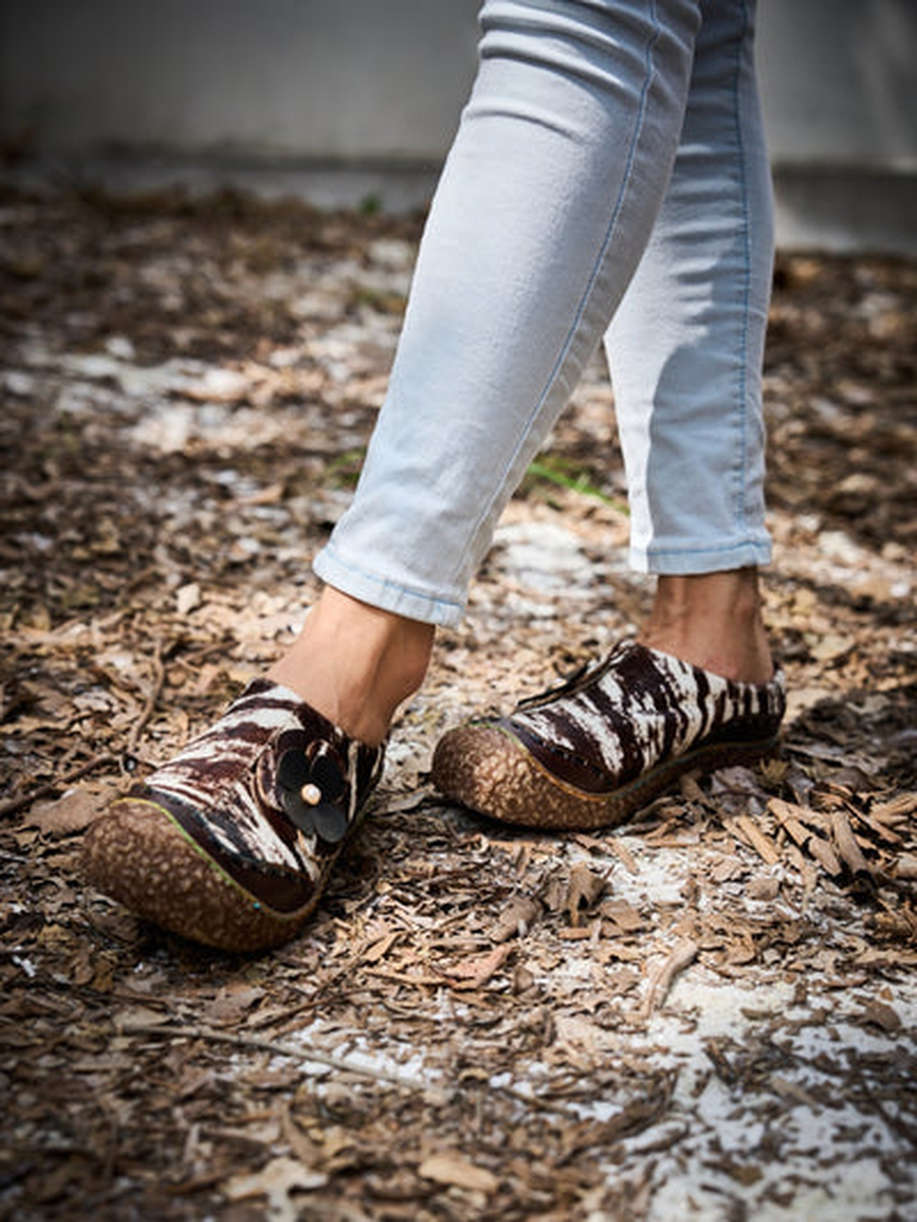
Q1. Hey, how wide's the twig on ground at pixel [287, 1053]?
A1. about 0.7 centimetres

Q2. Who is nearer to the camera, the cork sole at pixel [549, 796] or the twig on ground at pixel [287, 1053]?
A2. the twig on ground

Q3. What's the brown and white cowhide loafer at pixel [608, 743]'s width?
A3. about 10.0 centimetres

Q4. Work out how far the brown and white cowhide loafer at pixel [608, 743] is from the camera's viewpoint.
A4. about 124.0 centimetres

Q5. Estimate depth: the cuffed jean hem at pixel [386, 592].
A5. about 110.4 centimetres

